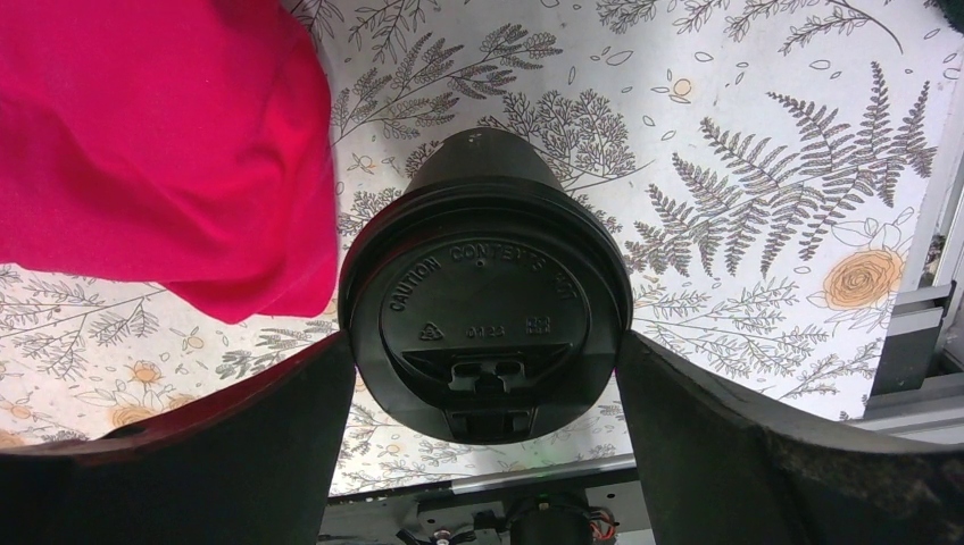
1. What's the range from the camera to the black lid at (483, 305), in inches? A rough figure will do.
5 inches
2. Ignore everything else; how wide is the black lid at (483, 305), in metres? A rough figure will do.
0.08 metres
